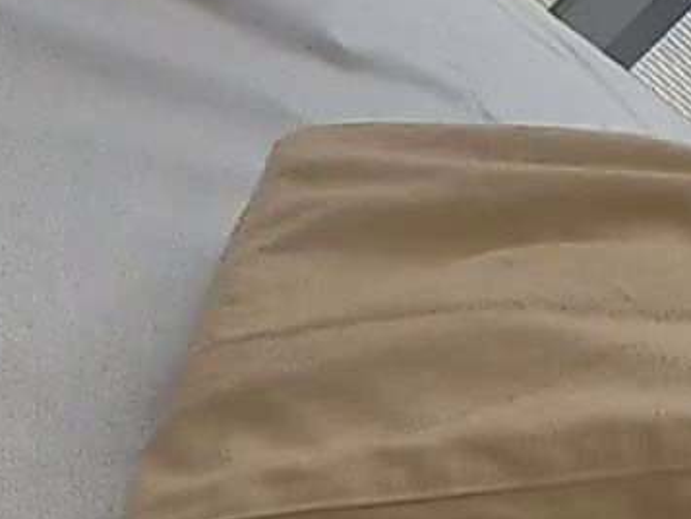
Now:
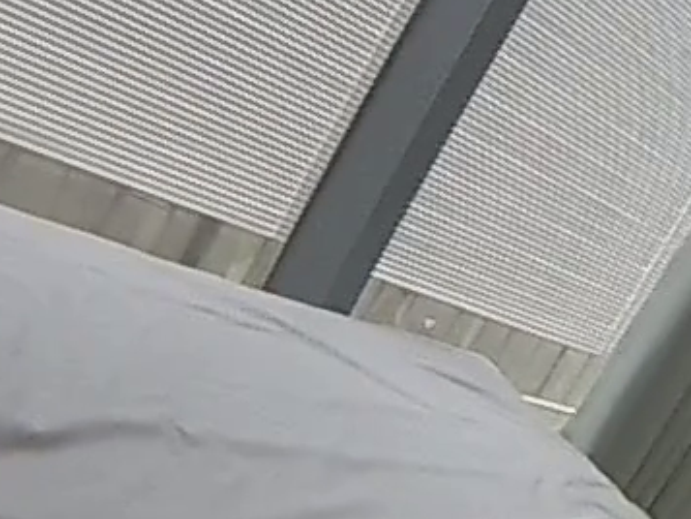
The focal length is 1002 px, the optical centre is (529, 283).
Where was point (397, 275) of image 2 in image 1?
[685, 49]
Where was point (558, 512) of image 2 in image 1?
out of view
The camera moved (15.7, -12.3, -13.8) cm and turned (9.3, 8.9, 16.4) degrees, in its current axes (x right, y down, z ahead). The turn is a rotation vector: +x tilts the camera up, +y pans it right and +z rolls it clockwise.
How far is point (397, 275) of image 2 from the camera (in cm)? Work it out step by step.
In image 1: (685, 49)
Lens distortion: small
Corrected for the turn = (685, 49) rotated by (-9.3, -8.9, -16.4) degrees = (481, 204)
Disparity in x = 481 - 397 = 84 px
Pixels from centre = 481 - 529 = -48 px
Depth = (focal length * move right - pixels from centre * move ahead) / disparity = (1002 * 15.7 - (-48) * (-13.8)) / 84 = (15731.4 - 662.4) / 84 = 15069 / 84 = 179.4 cm
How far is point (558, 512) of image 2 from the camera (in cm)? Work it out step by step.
In image 1: out of view, so can't triangulate
Estimated depth: about 135.2 cm
